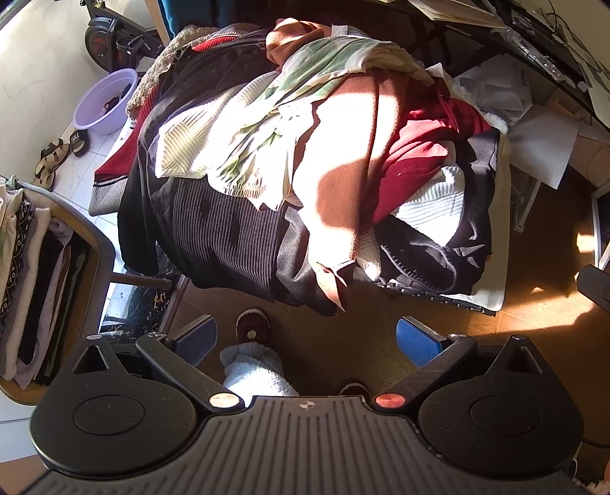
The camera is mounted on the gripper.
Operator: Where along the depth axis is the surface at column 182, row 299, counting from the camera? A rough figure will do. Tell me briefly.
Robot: Depth: 39 in.
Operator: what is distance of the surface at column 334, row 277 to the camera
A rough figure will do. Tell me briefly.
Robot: Roughly 18 in from the viewpoint.
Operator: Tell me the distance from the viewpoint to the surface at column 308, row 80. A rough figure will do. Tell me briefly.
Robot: Close to 16 in.
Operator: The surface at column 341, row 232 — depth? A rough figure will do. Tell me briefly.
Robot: Roughly 15 in.
